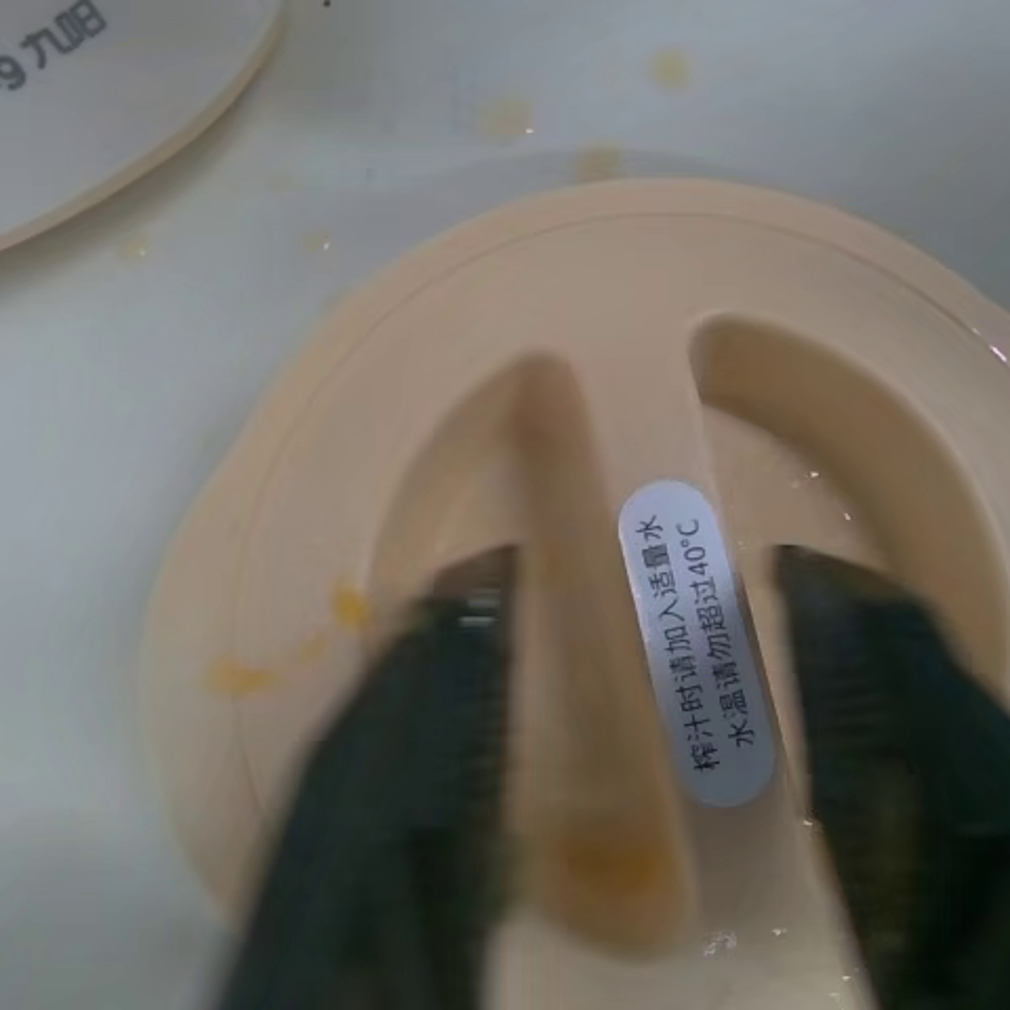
need distance the small white printed label to the raised handle ridge
No need to be exact. Reply in plain English.
I get 0.03 m.
Along whichever side is longest, how long is the small white printed label? No need to be exact. Reply in plain English.
Best guess, 0.04 m.
How far off is the small white printed label from whoever took this picture? No need to be exact. Reply in plain English.
0.10 m from the camera.
